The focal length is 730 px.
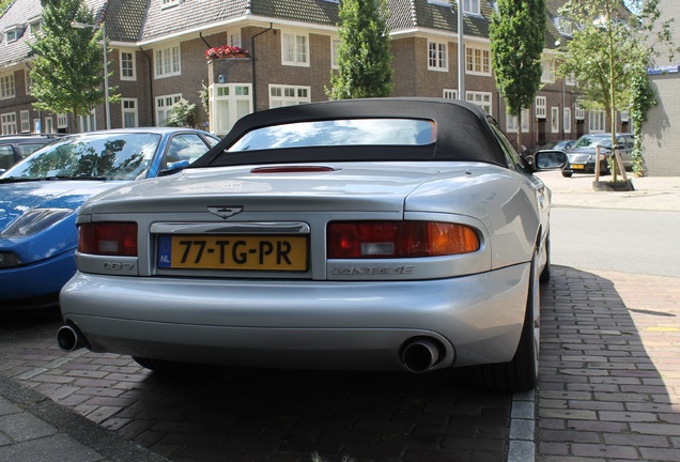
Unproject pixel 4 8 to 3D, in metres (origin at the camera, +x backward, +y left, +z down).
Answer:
(-61.25, 28.12, -18.70)

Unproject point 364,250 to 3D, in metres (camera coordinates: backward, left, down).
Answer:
(-2.78, -0.09, 0.08)

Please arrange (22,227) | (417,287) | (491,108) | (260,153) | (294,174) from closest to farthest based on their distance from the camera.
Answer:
(417,287), (294,174), (260,153), (22,227), (491,108)

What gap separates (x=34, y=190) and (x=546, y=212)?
13.2 feet

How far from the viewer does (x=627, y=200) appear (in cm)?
1598

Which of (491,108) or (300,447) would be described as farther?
(491,108)

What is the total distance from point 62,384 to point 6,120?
48.9 metres

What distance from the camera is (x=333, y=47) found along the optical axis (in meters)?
38.0

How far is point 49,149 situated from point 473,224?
17.4 ft

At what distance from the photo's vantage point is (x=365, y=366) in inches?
111

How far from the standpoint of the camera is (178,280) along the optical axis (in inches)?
118

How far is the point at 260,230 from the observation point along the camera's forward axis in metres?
2.86

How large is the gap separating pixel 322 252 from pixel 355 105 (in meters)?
1.77

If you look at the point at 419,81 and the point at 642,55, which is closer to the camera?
the point at 642,55

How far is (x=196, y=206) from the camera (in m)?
2.96

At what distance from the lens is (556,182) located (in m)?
23.9

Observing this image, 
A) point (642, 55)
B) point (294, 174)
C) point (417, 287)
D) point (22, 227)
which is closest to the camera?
point (417, 287)

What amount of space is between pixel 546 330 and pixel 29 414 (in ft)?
10.6

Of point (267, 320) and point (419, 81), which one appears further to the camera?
point (419, 81)

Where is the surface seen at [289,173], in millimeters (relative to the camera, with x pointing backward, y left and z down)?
(-3293, 229, -258)

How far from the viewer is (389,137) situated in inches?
155

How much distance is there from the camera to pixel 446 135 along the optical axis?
3.84 m

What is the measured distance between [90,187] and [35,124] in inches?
1684
